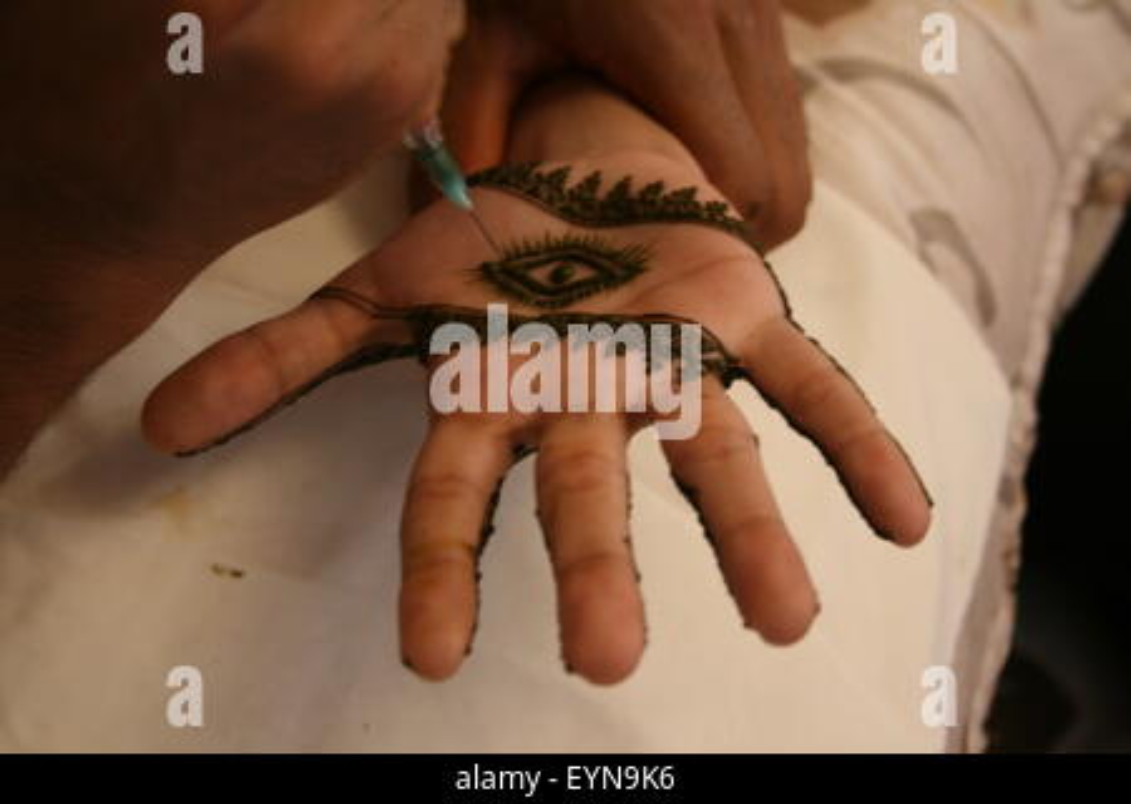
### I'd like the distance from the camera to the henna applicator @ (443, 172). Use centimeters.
Maybe 45.5 cm.

